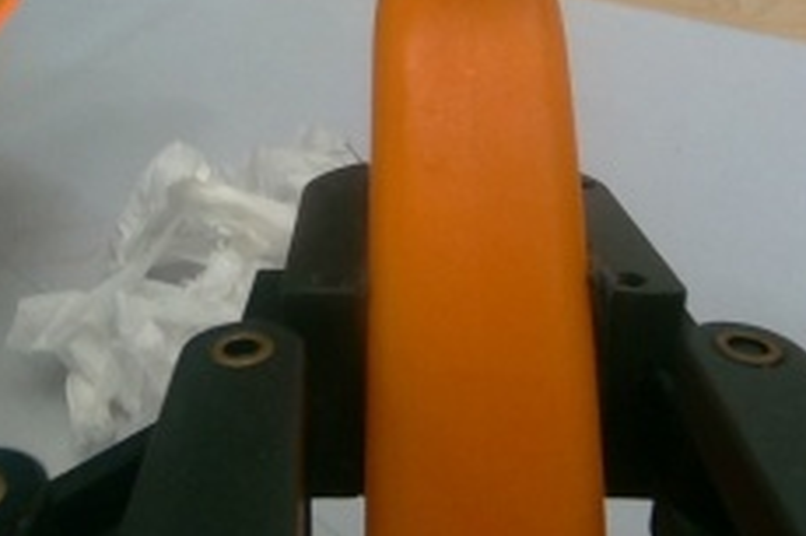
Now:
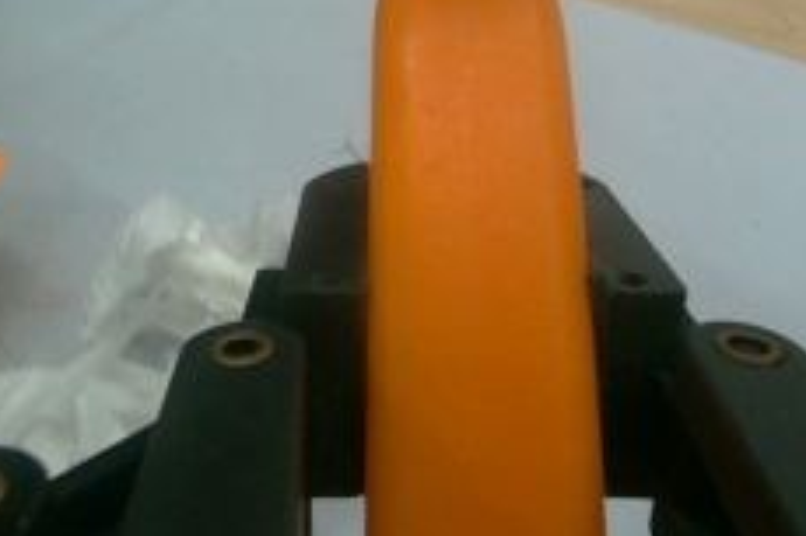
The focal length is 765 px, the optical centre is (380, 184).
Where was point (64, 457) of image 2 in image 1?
[104, 356]
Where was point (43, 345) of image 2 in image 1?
[75, 288]
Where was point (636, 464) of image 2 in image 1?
on the gripper
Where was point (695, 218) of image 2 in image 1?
[626, 151]
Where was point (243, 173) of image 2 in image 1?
[240, 145]
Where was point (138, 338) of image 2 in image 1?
[160, 264]
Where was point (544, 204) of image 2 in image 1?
moved
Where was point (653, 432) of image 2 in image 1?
on the gripper
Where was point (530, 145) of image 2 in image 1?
moved
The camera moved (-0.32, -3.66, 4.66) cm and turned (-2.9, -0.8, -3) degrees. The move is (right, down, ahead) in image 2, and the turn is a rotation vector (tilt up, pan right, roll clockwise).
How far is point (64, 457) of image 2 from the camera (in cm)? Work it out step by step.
Match in image 1: (104, 356)
Lens distortion: small
Corrected for the turn = (104, 356) rotated by (2.9, 0.8, 3) degrees = (111, 301)
Parallax in y = 301 - 457 = -156 px
Pixels from centre = 301 - 184 = 117 px
Depth = (focal length * move down - pixels from centre * move ahead) / parallax = (765 * (-3.66) - 117 * 4.66) / (-156) = (-2799.9 - 545.22) / (-156) = -3345.12 / (-156) = 21.4 cm
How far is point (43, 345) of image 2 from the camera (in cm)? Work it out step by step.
Match in image 1: (75, 288)
Lens distortion: small
Corrected for the turn = (75, 288) rotated by (2.9, 0.8, 3) degrees = (85, 233)
Parallax in y = 233 - 345 = -112 px
Pixels from centre = 233 - 184 = 49 px
Depth = (focal length * move down - pixels from centre * move ahead) / parallax = (765 * (-3.66) - 49 * 4.66) / (-112) = (-2799.9 - 228.34) / (-112) = -3028.24 / (-112) = 27.0 cm
